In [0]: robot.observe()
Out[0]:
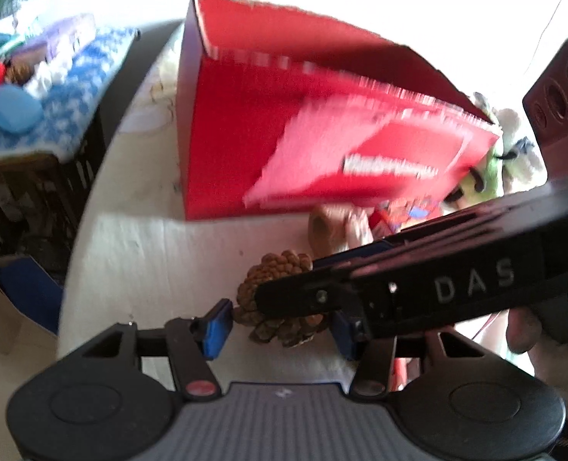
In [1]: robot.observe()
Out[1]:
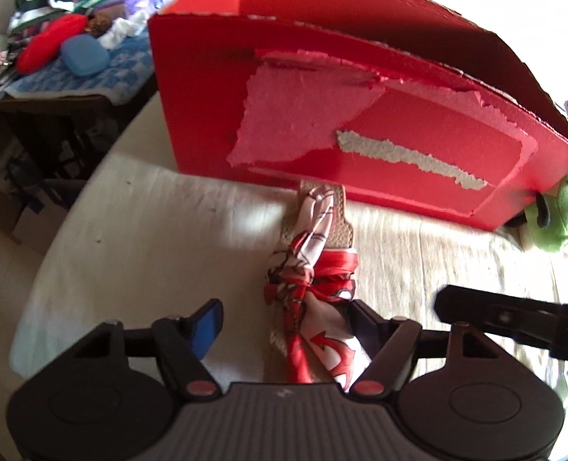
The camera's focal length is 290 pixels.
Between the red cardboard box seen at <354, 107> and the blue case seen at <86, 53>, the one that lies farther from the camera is the blue case.
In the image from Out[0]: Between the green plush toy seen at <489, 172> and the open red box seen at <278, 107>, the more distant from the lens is the green plush toy.
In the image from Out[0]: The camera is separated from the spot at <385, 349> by 7.6cm.
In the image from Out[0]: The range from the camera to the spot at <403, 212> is 22.1cm.
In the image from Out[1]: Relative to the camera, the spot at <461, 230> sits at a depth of 22.3cm.
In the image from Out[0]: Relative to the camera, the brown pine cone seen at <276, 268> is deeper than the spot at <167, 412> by 10.0cm.
